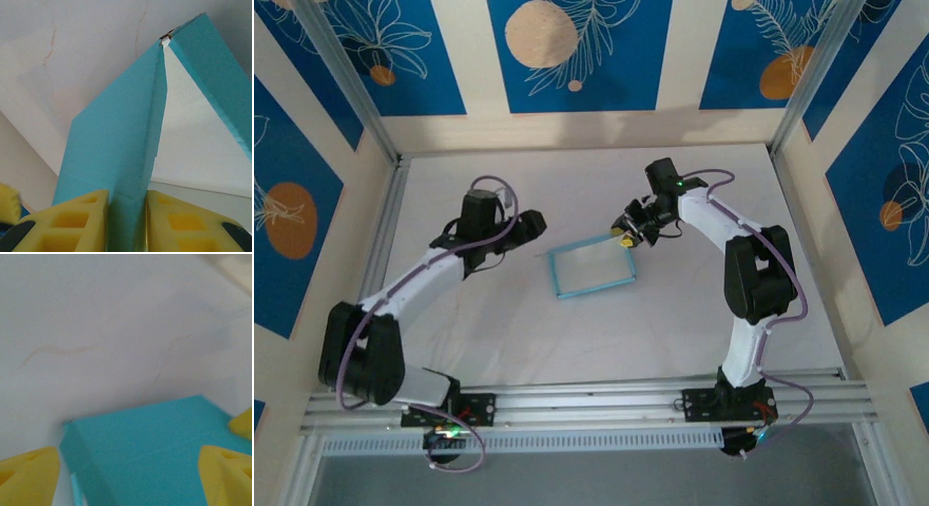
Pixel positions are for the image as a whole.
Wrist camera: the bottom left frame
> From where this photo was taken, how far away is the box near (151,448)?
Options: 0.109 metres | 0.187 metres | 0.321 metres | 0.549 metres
0.187 metres
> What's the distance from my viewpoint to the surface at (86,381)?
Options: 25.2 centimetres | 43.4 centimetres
25.2 centimetres
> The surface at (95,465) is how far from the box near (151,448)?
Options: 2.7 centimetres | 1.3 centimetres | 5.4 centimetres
5.4 centimetres
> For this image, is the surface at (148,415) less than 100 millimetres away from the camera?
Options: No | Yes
No
